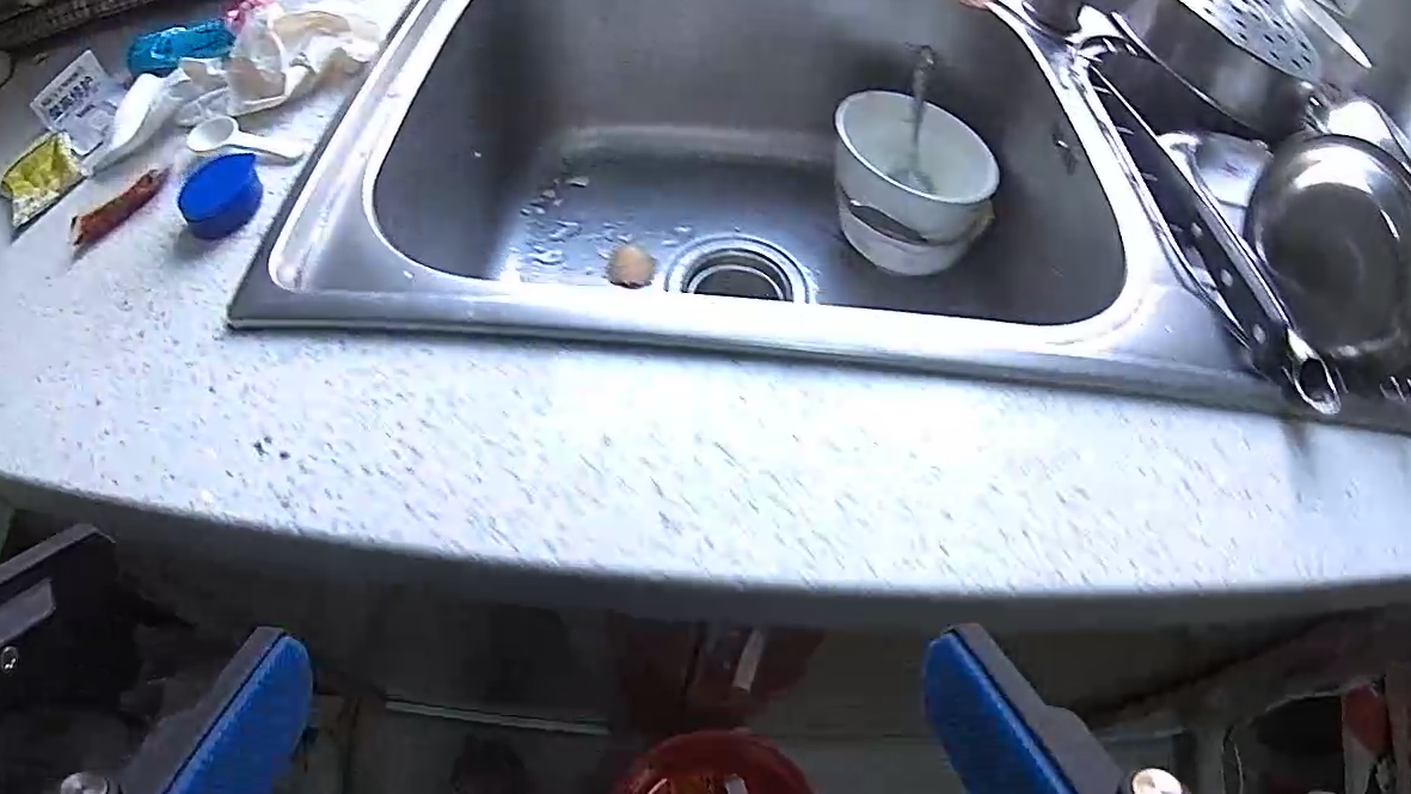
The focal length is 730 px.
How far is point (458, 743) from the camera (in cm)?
88.5
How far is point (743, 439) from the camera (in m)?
0.243
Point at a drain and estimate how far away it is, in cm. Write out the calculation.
Location: (724, 266)
Endpoints: (675, 263), (803, 275)
Apparent span = √((803 - 675)² + (275 - 263)²) = 129 px
True span ≈ 9.9 cm
Distance from the camera = focal length × true span / apparent span = 730 × 9.9 / 129 = 56.0 cm
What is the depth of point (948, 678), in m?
0.101
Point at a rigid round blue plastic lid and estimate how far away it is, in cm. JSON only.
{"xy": [220, 196], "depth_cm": 29.6}
